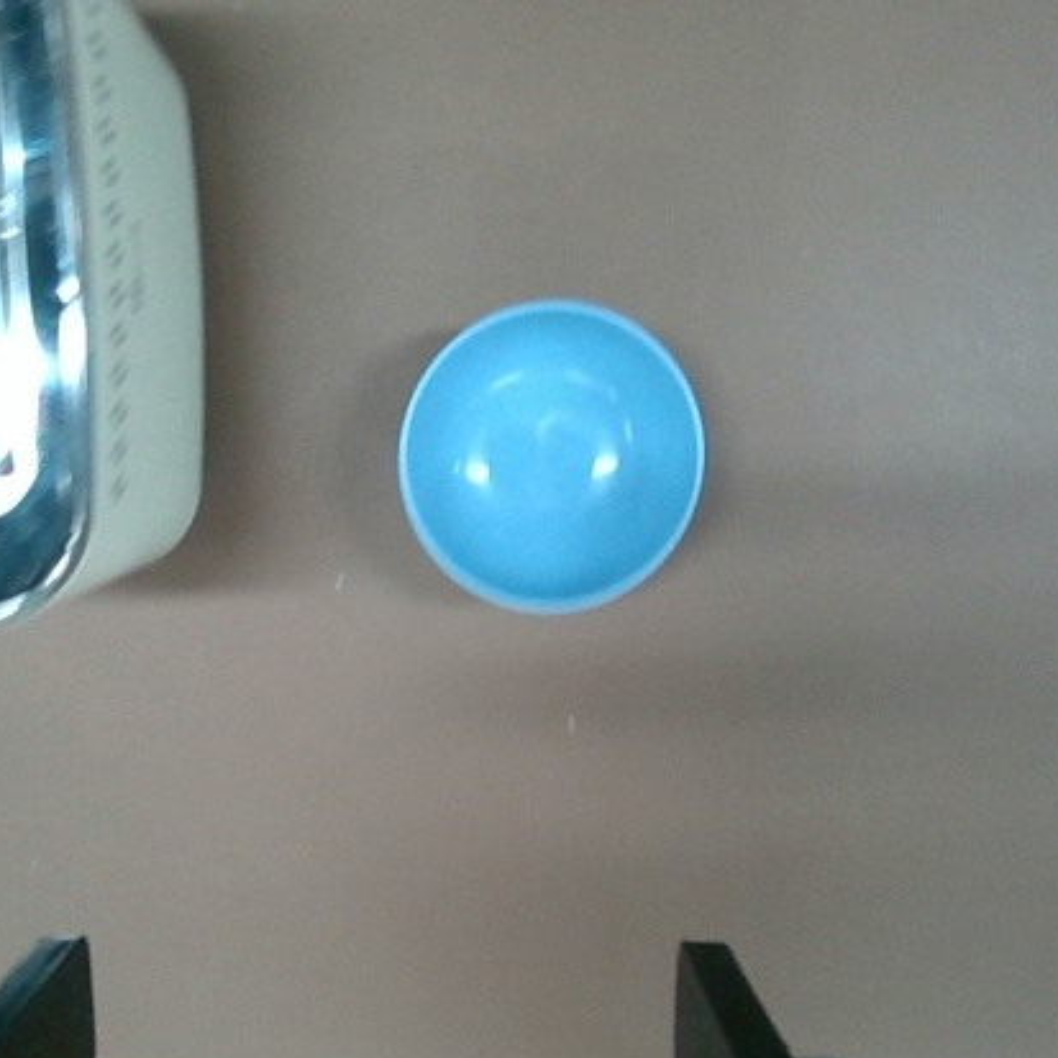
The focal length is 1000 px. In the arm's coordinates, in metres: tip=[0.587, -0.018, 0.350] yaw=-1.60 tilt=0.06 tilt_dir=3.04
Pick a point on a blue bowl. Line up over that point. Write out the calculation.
Blue bowl: at (554, 436)
Where the gripper would land: (428, 650)
Gap right in the image ≈ 0.063 m
Gap up in the image ≈ 0.106 m
Image right, in the arm's axes = (cos(yaw), sin(yaw)) = (cos(-1.60), sin(-1.60)) = (-0.029, -1.000)
Image up, in the arm's axes = (-sin(yaw), cos(yaw)) = (1.000, -0.029)
Move = gap right * image right + gap up * image up = 0.063 * (-0.029, -1.000) + 0.106 * (1.000, -0.029) = (0.104, -0.066) m
Goal = tip + move = (0.587, -0.018) + (0.104, -0.066) = (0.691, -0.084) m
Distance to move = sqrt(0.104^2 + (-0.066)^2) = 0.123 m
Lined up to begin with (within 0.02 m)? 0.123 >= 0.02, so no
